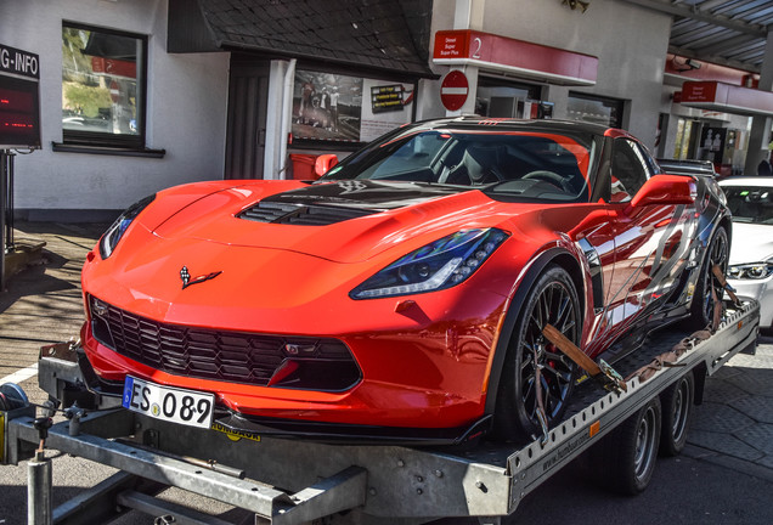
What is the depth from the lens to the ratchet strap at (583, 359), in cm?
332.4
